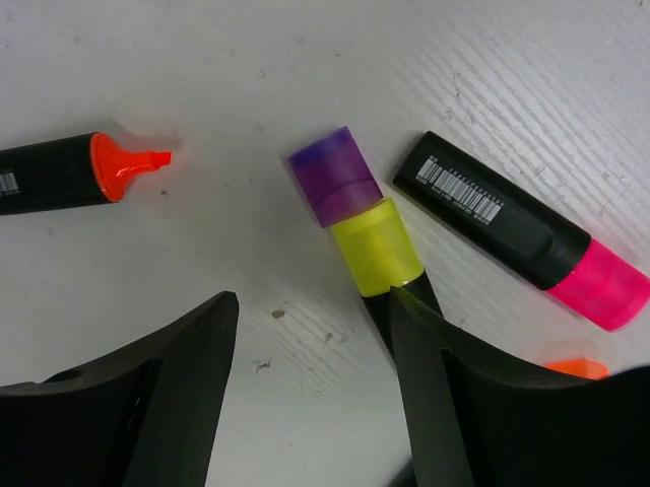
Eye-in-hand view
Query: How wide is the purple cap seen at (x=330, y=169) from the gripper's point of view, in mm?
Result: about 25 mm
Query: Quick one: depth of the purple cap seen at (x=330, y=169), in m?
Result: about 0.145 m
